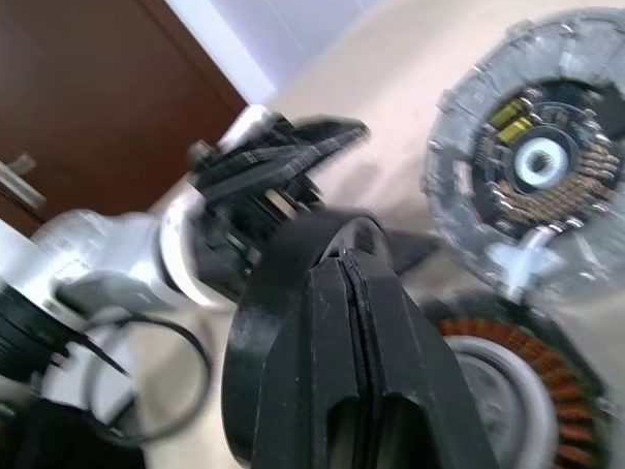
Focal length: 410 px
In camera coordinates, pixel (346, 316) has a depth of 7.0 cm.
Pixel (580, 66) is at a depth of 12.1 cm.
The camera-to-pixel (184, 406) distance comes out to 30.0 cm.
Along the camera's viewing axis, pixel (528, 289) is 13.4 cm out.
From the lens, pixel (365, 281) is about 7.8 cm away.
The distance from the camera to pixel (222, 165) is 17.1 cm.
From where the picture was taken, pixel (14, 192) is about 101.6 cm away.
